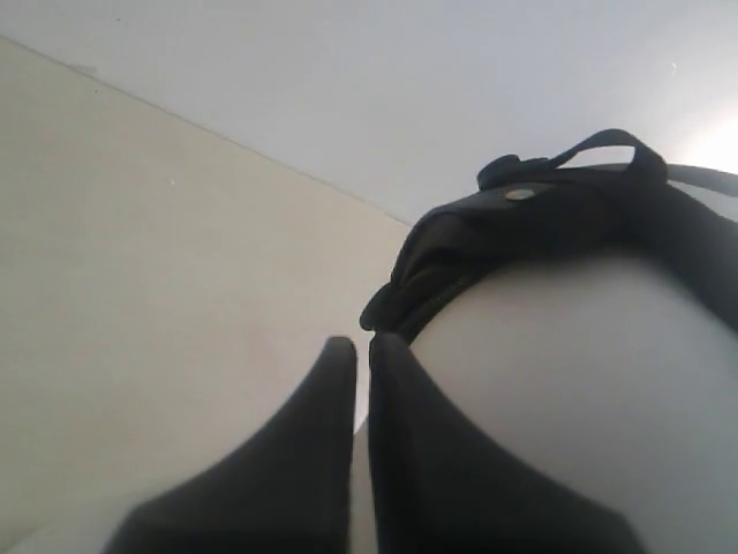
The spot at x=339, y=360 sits 10.2cm from the camera.
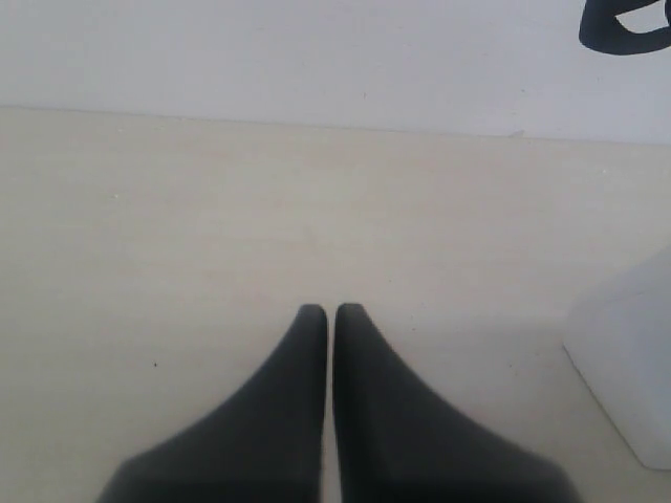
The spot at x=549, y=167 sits 67.9cm from the camera.
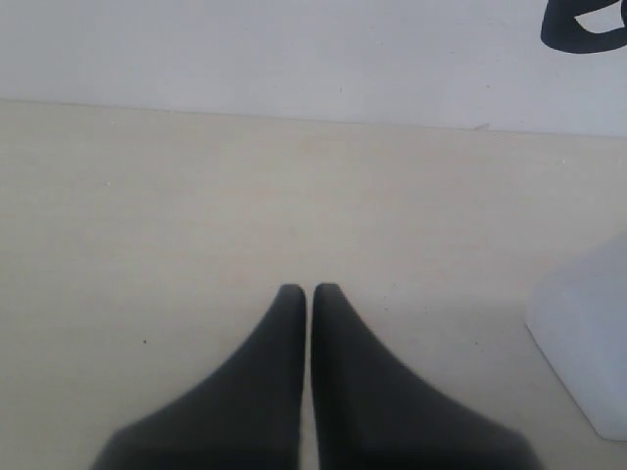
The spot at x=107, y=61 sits 64.8cm from the camera.
